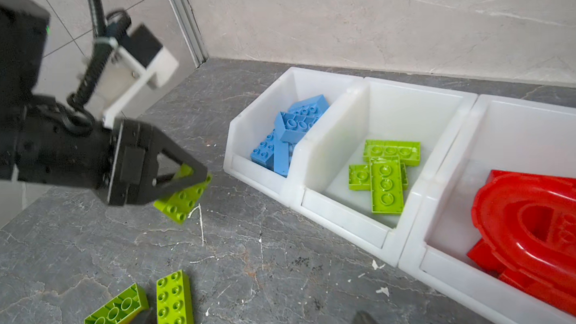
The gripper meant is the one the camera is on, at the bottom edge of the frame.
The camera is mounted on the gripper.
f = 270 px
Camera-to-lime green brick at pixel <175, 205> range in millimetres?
approx. 283 millimeters
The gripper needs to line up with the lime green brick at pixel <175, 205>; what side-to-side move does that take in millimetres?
left 79 millimeters
